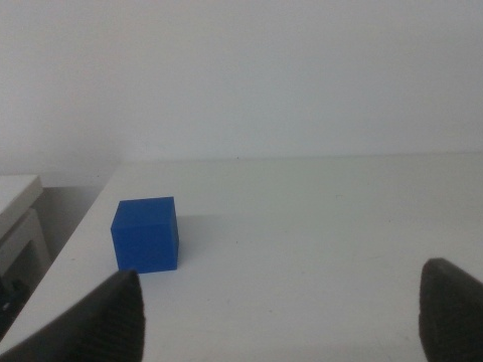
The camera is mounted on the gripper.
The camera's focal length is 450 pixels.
(1) Quick one: is the blue cube under 90 millimetres wide? (yes/no)
Solution: Yes
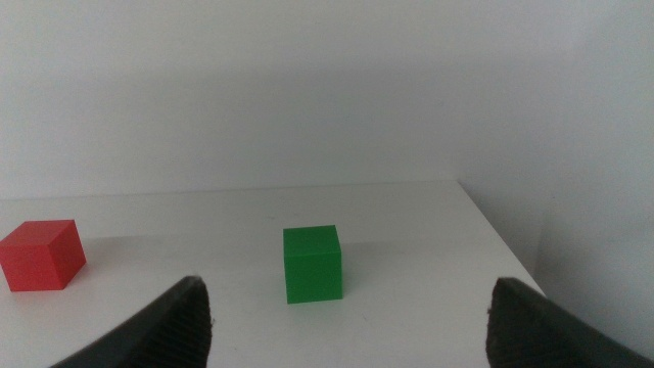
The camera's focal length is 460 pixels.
(2) Quick one: is the green cube seen at (312,246) under 110 millimetres wide? (yes/no)
Solution: Yes
